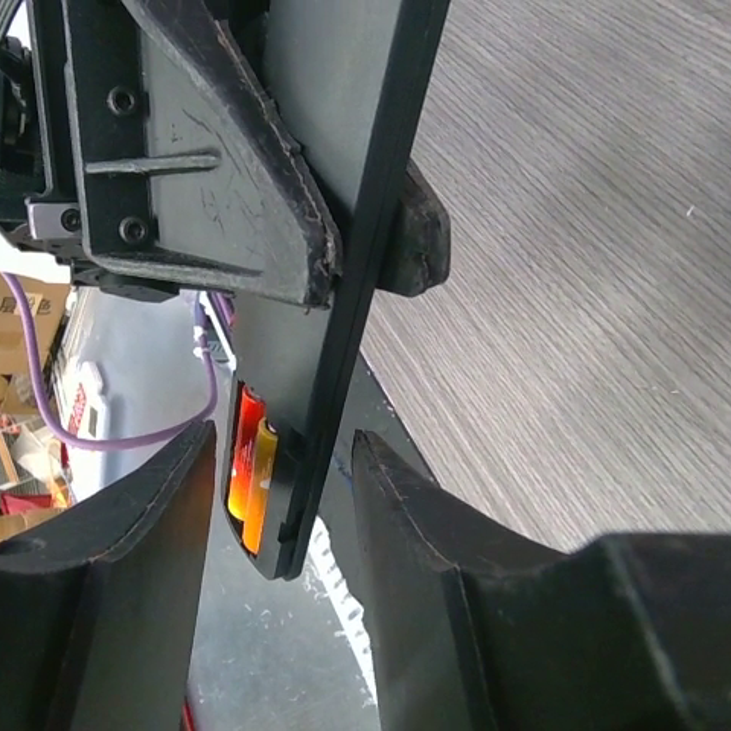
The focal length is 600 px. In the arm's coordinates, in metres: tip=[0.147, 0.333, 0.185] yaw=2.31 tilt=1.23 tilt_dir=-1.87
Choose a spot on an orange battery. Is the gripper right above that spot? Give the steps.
Orange battery: pixel (265, 445)
Where the gripper would land: (282, 437)
Offset right in the image ~ 0.008 m, after correcting for the viewing angle (in raw pixels, the point is left of the landing spot)
Offset up in the image ~ -0.002 m
Image right, in the arm's axes = (cos(yaw), sin(yaw)) = (cos(2.31), sin(2.31)) = (-0.674, 0.739)
Image up, in the arm's axes = (-sin(yaw), cos(yaw)) = (-0.739, -0.674)
Move = offset right * image right + offset up * image up = 0.008 * (-0.674, 0.739) + (-0.002) * (-0.739, -0.674) = (-0.004, 0.007) m
Target = tip + move = (0.147, 0.333) + (-0.004, 0.007) = (0.143, 0.340) m
Distance to move = sqrt((-0.004)**2 + 0.007**2) = 0.008 m
Lined up (within 0.02 m)? 0.008 < 0.02, so yes
